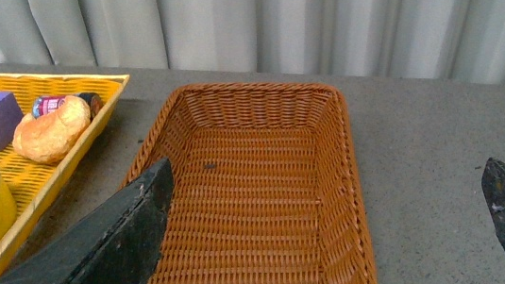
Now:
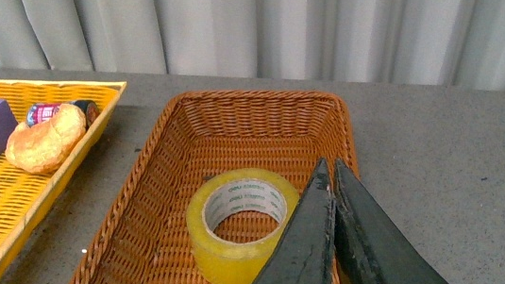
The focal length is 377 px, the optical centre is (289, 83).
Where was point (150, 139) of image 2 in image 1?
[153, 129]
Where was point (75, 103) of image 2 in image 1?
[80, 95]
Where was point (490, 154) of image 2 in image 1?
[484, 144]
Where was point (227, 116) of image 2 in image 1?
[228, 108]
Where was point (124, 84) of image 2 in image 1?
[126, 77]
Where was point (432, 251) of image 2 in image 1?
[427, 235]
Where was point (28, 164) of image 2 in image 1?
[35, 154]
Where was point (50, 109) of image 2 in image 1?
[55, 101]
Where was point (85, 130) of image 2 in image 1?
[89, 121]
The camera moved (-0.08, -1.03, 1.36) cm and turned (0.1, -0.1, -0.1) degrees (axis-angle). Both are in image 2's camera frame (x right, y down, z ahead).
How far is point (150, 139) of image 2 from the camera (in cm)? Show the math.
In image 1: (153, 129)
Lens distortion: small
Without the rotation = (153, 129) rotated by (-0.1, 0.1, 0.1) degrees = (154, 129)
Shift in y = 129 − 139 = -10 px
Pixels from centre = 129 − 83 = 46 px
Depth = (focal length × move down − pixels from centre × move ahead) ÷ shift = (377 × (-1.03) − 46 × 1.36) ÷ (-10) = (-388.31 − 62.56) ÷ (-10) = -450.87 ÷ (-10) = 45.1 cm
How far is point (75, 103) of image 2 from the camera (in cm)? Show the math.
In image 1: (80, 95)
Lens distortion: small
Without the rotation = (80, 95) rotated by (-0.1, 0.1, 0.1) degrees = (81, 95)
Shift in y = 95 − 103 = -8 px, too small to triangulate
Estimated depth ≈ 51.8 cm
